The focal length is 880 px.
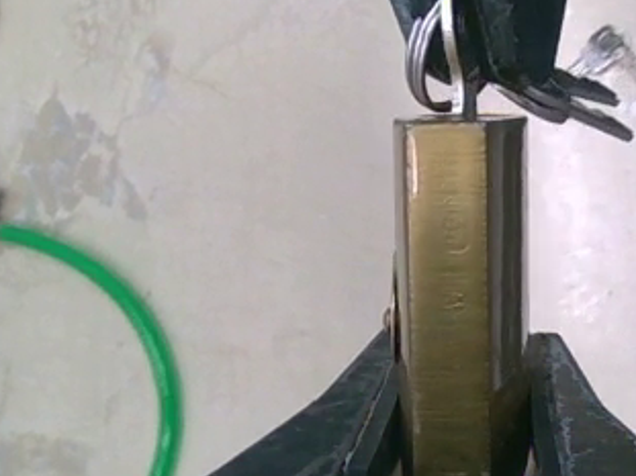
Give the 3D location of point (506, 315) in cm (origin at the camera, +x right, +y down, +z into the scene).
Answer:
(2.1, 0.9, 9.7)

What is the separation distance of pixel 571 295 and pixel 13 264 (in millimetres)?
379

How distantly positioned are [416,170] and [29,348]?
1.916 feet

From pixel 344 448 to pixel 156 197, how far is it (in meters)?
0.53

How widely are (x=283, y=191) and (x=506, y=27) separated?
47.1cm

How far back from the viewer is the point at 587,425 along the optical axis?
0.316ft

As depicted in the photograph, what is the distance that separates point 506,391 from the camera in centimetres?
9.9

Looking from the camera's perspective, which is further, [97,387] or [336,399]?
[97,387]

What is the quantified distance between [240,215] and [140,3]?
0.557 ft

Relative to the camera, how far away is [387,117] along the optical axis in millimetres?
554

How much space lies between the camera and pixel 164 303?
60.3 centimetres

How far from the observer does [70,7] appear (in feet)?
2.16

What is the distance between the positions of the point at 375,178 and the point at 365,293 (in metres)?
0.07

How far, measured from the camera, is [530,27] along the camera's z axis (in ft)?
0.37

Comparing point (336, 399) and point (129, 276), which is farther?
point (129, 276)

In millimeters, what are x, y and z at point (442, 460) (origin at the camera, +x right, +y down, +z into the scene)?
(14, 25, 97)

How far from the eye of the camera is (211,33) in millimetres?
611

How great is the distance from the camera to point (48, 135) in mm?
654

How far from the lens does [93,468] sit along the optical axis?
0.61 meters

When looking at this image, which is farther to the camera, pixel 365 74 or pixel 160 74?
pixel 160 74

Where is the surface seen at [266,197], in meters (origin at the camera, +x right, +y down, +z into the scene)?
(-0.029, -0.026, 0.582)

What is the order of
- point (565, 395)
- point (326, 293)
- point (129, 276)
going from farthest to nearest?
point (129, 276) > point (326, 293) > point (565, 395)

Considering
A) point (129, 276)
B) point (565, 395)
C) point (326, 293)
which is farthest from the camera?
point (129, 276)
